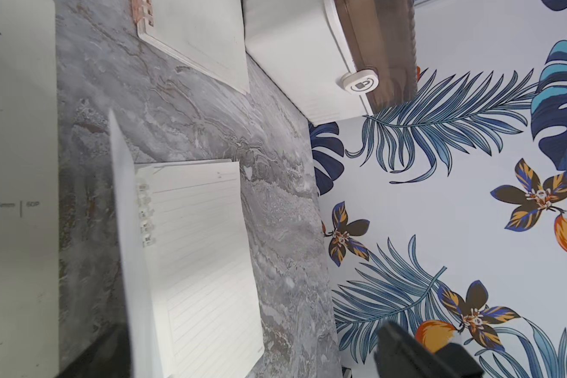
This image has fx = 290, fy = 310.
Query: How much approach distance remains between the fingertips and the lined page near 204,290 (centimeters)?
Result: Roughly 13.2 centimeters.
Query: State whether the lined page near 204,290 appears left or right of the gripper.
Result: The lined page near 204,290? left.
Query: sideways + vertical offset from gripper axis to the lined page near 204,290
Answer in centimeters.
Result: Shift 4.9 centimeters left and 12.2 centimeters down.
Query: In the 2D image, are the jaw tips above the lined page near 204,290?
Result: No.
